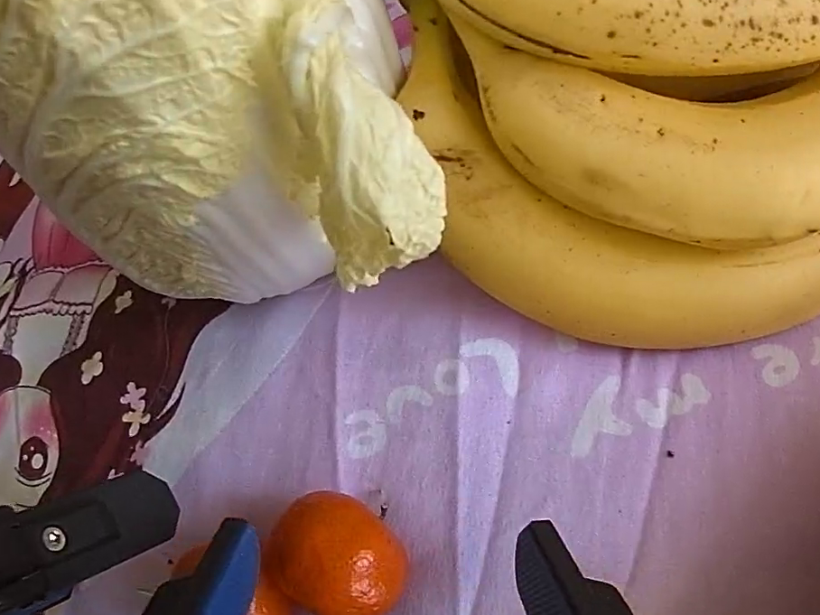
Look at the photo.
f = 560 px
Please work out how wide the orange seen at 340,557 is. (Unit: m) Around 0.036m, I'd say.
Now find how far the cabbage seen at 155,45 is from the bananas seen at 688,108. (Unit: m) Just about 0.114m.
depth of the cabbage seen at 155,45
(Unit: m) The cabbage seen at 155,45 sits about 0.073m away.
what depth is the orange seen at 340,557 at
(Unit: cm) It's roughly 12.5cm from the lens.
